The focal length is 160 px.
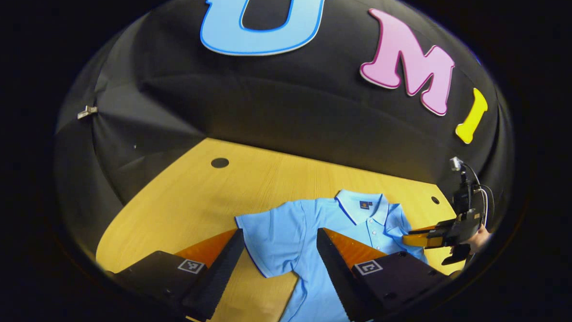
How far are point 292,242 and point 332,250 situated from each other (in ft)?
0.592

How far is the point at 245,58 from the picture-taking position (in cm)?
26.9

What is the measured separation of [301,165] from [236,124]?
251 millimetres

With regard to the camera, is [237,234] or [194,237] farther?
[194,237]

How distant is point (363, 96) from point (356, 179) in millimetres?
295

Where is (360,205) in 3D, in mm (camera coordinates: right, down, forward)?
(194, 132, 358)

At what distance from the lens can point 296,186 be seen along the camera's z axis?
0.407m

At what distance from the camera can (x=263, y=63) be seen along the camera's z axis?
0.920 ft

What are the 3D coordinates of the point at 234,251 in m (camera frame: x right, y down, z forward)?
(-0.044, 0.088, 0.107)

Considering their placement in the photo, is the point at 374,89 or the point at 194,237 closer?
the point at 194,237

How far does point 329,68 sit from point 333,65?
1.2 cm

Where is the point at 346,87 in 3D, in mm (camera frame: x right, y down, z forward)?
(138, -191, 298)

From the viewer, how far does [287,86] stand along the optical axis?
32.3 cm

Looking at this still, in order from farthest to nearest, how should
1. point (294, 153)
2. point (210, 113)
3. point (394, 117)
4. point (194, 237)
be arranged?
point (294, 153) → point (210, 113) → point (394, 117) → point (194, 237)

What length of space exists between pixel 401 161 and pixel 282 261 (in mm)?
508

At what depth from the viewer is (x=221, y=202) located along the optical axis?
12.41 inches

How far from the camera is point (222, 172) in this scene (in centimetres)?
40.0

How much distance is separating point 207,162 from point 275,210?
260 mm

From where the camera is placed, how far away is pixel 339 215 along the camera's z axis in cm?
32.8

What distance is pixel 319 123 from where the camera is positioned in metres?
0.398

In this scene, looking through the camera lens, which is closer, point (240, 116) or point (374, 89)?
point (374, 89)

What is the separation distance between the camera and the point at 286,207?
33.2cm

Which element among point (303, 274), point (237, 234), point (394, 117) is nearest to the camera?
point (237, 234)
